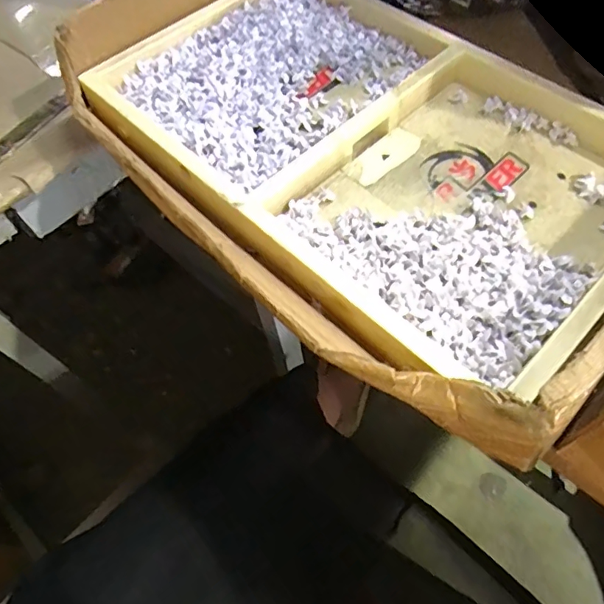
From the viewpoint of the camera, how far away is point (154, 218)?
118.5cm

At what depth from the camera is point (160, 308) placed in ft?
3.716

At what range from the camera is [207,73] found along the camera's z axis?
0.311 metres

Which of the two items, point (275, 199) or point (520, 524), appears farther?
point (520, 524)

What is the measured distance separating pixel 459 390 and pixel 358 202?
124 mm

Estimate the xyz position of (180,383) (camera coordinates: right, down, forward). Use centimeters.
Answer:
(-27.2, 18.3, 109.7)

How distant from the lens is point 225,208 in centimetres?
26.0

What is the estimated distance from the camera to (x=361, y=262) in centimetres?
24.6

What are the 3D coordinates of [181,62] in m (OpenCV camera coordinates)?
(-0.080, -0.160, 0.323)

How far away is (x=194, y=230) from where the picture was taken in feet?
0.804

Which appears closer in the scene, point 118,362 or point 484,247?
point 484,247

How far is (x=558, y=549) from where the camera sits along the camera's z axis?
0.830m

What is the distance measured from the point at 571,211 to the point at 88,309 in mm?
1083

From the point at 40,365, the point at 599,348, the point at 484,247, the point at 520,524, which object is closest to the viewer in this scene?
the point at 599,348

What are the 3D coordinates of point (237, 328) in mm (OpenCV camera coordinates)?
(-146, 61, 1109)

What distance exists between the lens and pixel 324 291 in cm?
23.5

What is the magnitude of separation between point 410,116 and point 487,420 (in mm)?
202

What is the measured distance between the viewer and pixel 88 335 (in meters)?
1.103

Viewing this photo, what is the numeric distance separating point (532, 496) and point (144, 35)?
3.032 ft

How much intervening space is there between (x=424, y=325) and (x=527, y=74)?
18.2cm

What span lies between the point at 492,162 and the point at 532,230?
0.053m

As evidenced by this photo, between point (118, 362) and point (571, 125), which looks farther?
point (118, 362)

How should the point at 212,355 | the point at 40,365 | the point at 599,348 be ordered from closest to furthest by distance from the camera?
the point at 599,348 < the point at 40,365 < the point at 212,355
